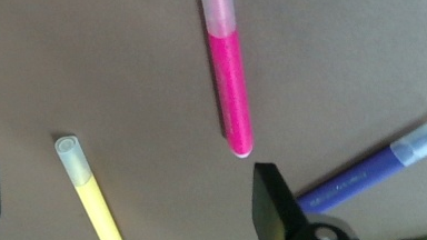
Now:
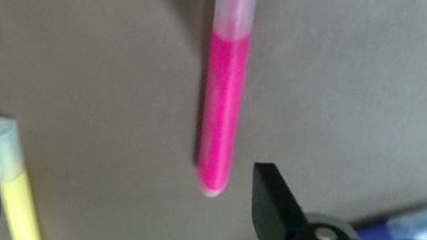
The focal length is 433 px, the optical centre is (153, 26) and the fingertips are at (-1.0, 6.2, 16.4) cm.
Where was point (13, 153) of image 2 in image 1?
[81, 162]
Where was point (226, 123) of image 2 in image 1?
[238, 100]
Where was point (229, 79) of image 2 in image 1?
[229, 66]
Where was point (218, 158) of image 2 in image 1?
[239, 128]
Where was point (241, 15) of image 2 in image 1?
[225, 17]
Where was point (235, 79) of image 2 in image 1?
[234, 65]
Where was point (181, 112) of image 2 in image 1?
[202, 99]
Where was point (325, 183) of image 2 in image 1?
[332, 127]
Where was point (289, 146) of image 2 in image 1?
[294, 104]
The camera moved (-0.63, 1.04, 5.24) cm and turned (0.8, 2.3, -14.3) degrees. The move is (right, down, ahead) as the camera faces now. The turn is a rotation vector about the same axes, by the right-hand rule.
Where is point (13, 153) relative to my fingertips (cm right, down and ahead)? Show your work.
Match in image 1: (81, 162)
Lens distortion: small
Corrected for the turn = (81, 162) rotated by (-0.8, -2.3, 14.3) degrees = (30, 145)
Disparity in x = 30 - 13 = 17 px
Pixels from centre = 30 - 153 = -123 px
Depth = (focal length * move right - pixels from centre * move ahead) / disparity = (433 * (-0.63) - (-123) * 5.24) / 17 = (-272.79 - (-644.52)) / 17 = 371.73 / 17 = 21.9 cm
Right of the camera = (x - centre x) * depth / focal length = (13 - 153) * 21.9 / 433 = -7.1 cm
Down from the camera = (y - centre y) * depth / focal length = (153 - 26) * 21.9 / 433 = 6.4 cm
Offset = (right, down, depth) - fingertips = (-7.1, 6.4, 21.9) - (-1.0, 6.2, 16.4) = (-6.1, 0.2, 5.5) cm
Between the fingers? no
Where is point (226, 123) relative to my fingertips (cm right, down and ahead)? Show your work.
Match in image 1: (238, 100)
Lens distortion: small
Corrected for the turn = (238, 100) rotated by (-0.8, -2.3, 14.3) degrees = (199, 122)
Disparity in x = 199 - 226 = -27 px
Pixels from centre = 199 - 153 = 46 px
Depth = (focal length * move right - pixels from centre * move ahead) / disparity = (433 * (-0.63) - 46 * 5.24) / (-27) = (-272.79 - 241.04) / (-27) = -513.83 / (-27) = 19.0 cm
Right of the camera = (x - centre x) * depth / focal length = (226 - 153) * 19.0 / 433 = 3.2 cm
Down from the camera = (y - centre y) * depth / focal length = (123 - 26) * 19.0 / 433 = 4.3 cm
Offset = (right, down, depth) - fingertips = (3.2, 4.3, 19.0) - (-1.0, 6.2, 16.4) = (4.2, -1.9, 2.6) cm
Between the fingers? no
